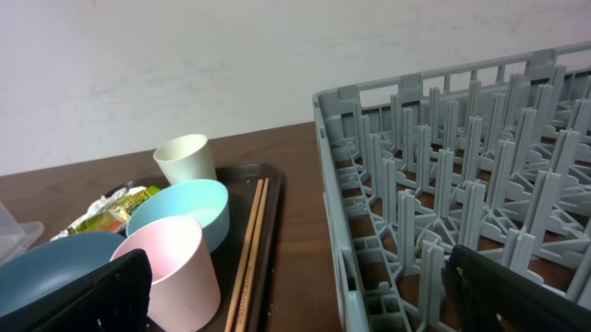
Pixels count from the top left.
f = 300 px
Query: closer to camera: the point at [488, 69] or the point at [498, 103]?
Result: The point at [498, 103].
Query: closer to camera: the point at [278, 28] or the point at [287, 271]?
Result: The point at [287, 271].
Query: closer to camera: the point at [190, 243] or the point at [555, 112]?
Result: The point at [190, 243].
